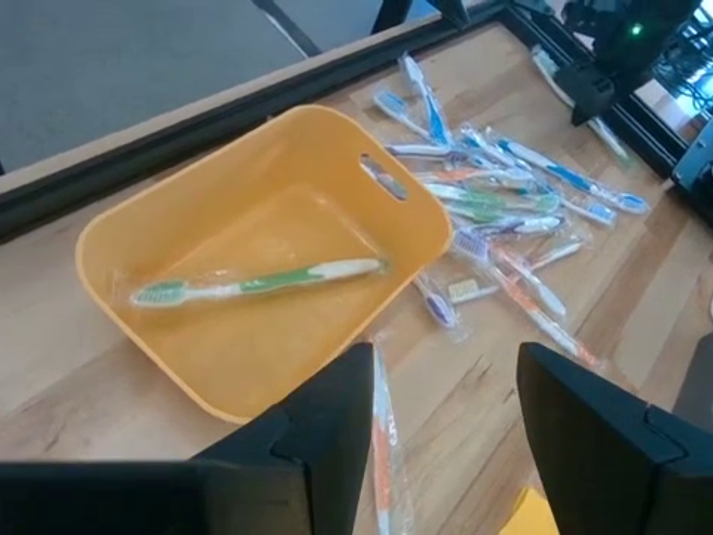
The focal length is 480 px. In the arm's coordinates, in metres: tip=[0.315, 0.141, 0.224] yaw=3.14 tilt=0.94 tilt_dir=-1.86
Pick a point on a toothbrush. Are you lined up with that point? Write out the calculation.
Toothbrush: at (164, 294)
Spot straight below the gripper: (293, 483)
Gap right in the picture ≈ -0.096 m
Gap up in the picture ≈ 0.099 m
Picture right, in the arm's axes = (cos(yaw), sin(yaw)) = (cos(3.14), sin(3.14)) = (-1.000, 0.002)
Picture up, in the arm's axes = (-sin(yaw), cos(yaw)) = (-0.002, -1.000)
Move = gap right * picture right + gap up * picture up = -0.096 * (-1.000, 0.002) + 0.099 * (-0.002, -1.000) = (0.096, -0.099) m
New position = tip + move = (0.315, 0.141) + (0.096, -0.099) = (0.411, 0.042) m
Distance to move = sqrt(0.096^2 + (-0.099)^2) = 0.138 m
Lined up (within 0.02 m)? 0.138 >= 0.02, so no
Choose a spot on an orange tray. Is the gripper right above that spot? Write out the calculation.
Orange tray: at (277, 207)
Spot straight below the gripper: (293, 483)
Gap right in the picture ≈ -0.038 m
Gap up in the picture ≈ 0.200 m
Picture right, in the arm's axes = (cos(yaw), sin(yaw)) = (cos(3.14), sin(3.14)) = (-1.000, 0.002)
Picture up, in the arm's axes = (-sin(yaw), cos(yaw)) = (-0.002, -1.000)
Move = gap right * picture right + gap up * picture up = -0.038 * (-1.000, 0.002) + 0.200 * (-0.002, -1.000) = (0.038, -0.200) m
New position = tip + move = (0.315, 0.141) + (0.038, -0.200) = (0.353, -0.059) m
Distance to move = sqrt(0.038^2 + (-0.200)^2) = 0.204 m
Lined up (within 0.02 m)? 0.204 >= 0.02, so no
